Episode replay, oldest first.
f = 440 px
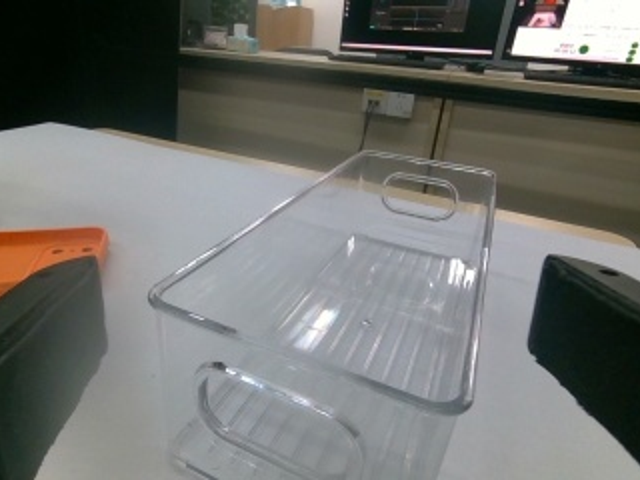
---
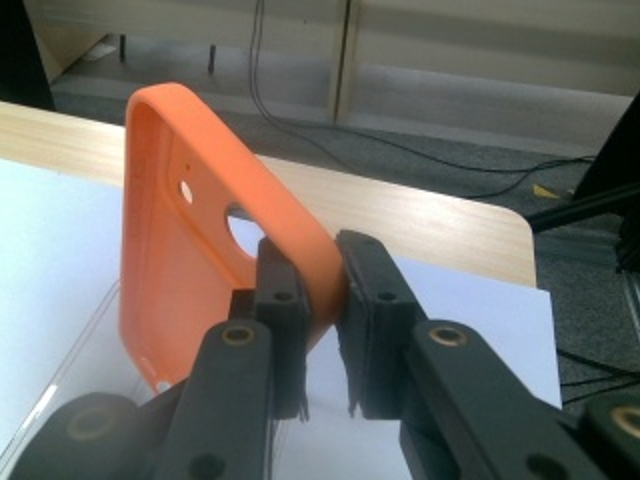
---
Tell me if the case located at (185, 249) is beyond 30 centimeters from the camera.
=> no
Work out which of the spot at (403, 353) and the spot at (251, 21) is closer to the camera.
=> the spot at (403, 353)
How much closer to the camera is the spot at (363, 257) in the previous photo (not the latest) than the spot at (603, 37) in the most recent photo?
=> 87.7 centimeters
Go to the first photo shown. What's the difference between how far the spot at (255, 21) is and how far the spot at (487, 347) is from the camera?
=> 174.0 centimeters
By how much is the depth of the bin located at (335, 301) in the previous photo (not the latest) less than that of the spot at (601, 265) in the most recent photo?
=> 98.8 centimeters
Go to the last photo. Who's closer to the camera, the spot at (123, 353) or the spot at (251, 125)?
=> the spot at (123, 353)
